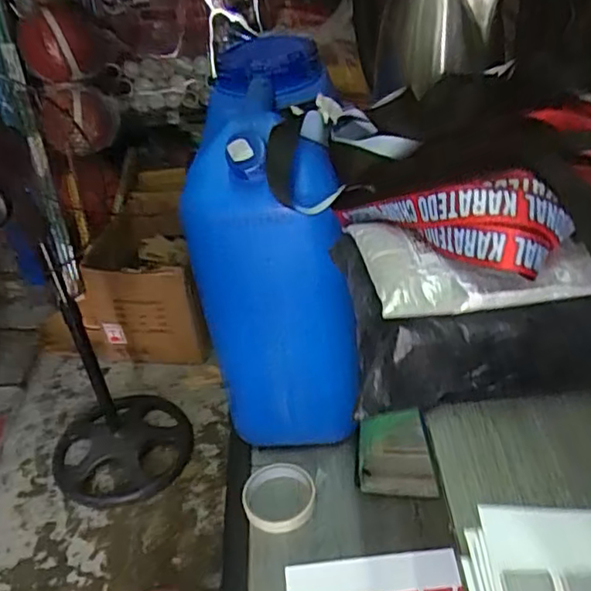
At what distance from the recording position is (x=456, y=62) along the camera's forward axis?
72.8cm

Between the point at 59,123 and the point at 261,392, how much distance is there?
193.2 centimetres

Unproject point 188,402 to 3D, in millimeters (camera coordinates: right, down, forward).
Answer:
(-359, 361, 2053)

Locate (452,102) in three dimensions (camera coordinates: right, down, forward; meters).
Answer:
(0.153, -0.186, 0.612)

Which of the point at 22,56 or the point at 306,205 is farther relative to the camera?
the point at 22,56

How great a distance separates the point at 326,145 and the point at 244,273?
154 millimetres

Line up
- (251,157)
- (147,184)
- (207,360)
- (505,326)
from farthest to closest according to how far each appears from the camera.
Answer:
(147,184) > (207,360) > (251,157) > (505,326)

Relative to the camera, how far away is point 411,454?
690mm

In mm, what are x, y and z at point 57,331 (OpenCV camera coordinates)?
(-906, 140, 2357)

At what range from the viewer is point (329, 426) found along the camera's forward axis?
29.85 inches

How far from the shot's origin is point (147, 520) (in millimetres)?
1645

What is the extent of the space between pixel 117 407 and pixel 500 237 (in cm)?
179.4

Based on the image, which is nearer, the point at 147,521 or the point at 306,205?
the point at 306,205

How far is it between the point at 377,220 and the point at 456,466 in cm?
20.0

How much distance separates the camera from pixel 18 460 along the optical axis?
1.840m

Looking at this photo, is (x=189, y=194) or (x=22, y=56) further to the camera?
(x=22, y=56)

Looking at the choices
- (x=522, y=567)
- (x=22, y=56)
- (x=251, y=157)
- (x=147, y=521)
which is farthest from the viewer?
(x=22, y=56)

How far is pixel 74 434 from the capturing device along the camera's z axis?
1.897 m

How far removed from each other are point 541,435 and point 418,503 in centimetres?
30.2

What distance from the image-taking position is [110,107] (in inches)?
93.36

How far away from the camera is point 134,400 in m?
2.028

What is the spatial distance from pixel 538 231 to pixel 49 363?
85.79 inches

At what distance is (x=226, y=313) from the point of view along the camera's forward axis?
711 mm
